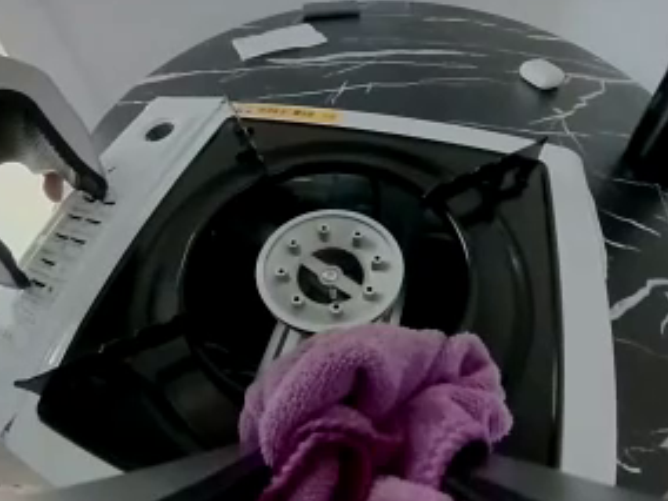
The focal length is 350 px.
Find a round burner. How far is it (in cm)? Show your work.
Pixel: (346, 271)
Edge pixels: (256, 282), (400, 256)
Span in the image = √((400 - 256)² + (282 - 256)²) = 146 px
Actual span ≈ 6.7 cm
Depth = focal length · actual span / span in the image = 350 · 6.7 / 146 = 16.1 cm
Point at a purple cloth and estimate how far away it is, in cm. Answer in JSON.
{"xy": [356, 422], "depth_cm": 8.5}
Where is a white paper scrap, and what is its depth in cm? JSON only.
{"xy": [288, 36], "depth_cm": 49.3}
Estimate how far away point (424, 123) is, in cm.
21.9
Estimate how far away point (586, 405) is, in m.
0.120
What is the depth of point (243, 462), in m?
0.086
